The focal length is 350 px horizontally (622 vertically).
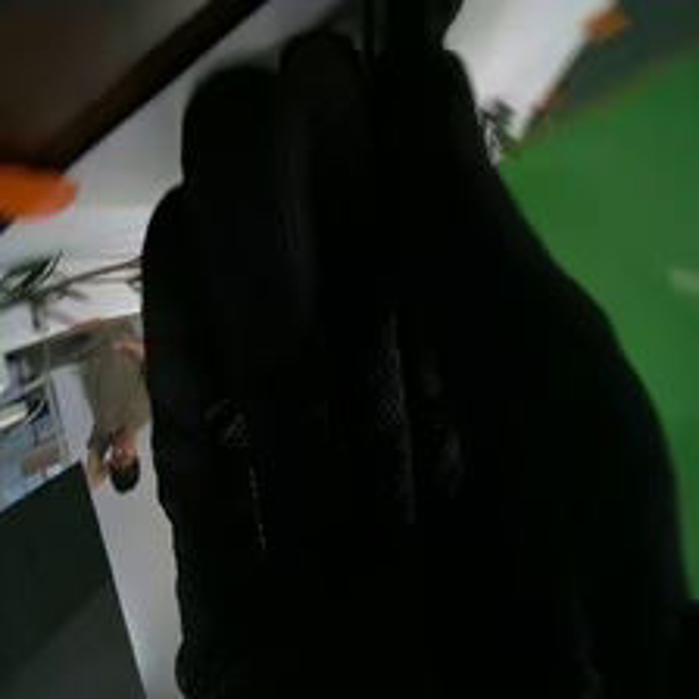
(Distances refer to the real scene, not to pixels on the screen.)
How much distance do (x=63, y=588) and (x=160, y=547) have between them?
2479mm

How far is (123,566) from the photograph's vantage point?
2.916 m

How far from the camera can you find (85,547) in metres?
0.703

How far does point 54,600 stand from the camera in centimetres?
64.2

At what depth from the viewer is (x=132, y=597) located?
2923mm

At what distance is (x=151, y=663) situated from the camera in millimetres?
2939

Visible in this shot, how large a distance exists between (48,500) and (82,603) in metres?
0.130

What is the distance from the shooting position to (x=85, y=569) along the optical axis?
69.7 centimetres

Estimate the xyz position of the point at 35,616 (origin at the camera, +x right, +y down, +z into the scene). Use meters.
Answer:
(-0.556, 0.266, 0.615)

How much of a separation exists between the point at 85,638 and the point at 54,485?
0.178 metres

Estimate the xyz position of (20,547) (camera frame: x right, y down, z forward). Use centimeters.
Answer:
(-58.3, 19.8, 61.4)

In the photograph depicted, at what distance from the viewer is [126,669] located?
74.5 cm

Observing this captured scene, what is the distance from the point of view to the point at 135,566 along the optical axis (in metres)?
2.892

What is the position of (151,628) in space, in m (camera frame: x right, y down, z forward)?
(-1.678, 1.320, 2.910)

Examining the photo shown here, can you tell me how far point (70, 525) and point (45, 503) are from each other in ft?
0.160

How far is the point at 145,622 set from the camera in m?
2.918
